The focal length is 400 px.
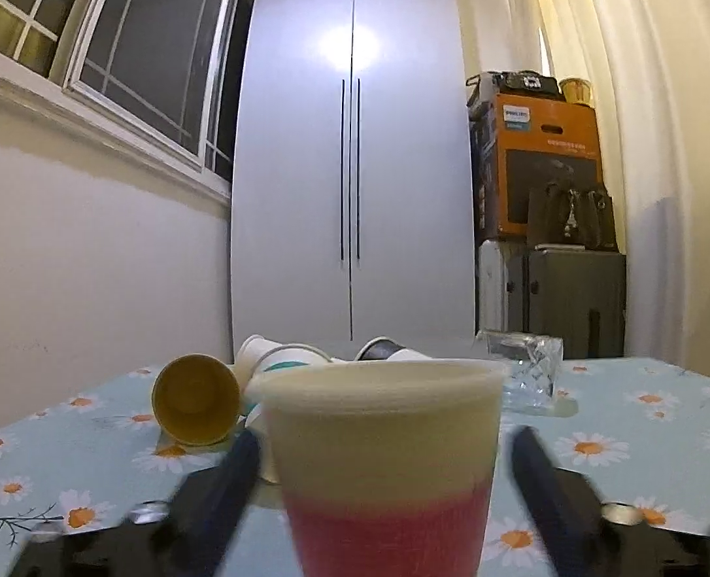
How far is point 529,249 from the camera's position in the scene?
119.9 cm

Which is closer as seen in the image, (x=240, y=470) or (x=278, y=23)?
(x=240, y=470)

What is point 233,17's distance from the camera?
1.531 m

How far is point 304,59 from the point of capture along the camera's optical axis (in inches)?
63.56

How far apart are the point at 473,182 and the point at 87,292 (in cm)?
142.9

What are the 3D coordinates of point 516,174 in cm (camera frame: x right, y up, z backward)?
(55.2, 40.7, -129.5)

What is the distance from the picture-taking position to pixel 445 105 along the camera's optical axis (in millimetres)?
1581

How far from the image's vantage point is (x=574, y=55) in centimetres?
132.8

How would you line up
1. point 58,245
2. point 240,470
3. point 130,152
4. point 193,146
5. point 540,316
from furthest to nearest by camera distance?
point 193,146 → point 540,316 → point 130,152 → point 58,245 → point 240,470

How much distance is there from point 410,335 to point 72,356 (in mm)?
1234

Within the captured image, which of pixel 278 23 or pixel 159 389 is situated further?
pixel 278 23

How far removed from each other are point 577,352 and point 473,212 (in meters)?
0.746

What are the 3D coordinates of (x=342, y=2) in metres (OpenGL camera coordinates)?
(-0.090, 1.389, -1.602)

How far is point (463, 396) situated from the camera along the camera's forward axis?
77 millimetres

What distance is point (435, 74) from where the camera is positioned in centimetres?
158.1

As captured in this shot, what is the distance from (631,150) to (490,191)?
56.9 centimetres

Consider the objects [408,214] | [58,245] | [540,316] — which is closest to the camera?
[58,245]

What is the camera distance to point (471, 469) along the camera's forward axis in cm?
8.0

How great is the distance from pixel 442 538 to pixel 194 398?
25.3cm

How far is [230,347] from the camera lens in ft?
5.522

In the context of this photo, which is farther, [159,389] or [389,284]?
[389,284]

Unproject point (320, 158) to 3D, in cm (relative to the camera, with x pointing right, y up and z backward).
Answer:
(-15.0, 54.0, -161.7)

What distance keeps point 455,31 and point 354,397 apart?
6.532 ft
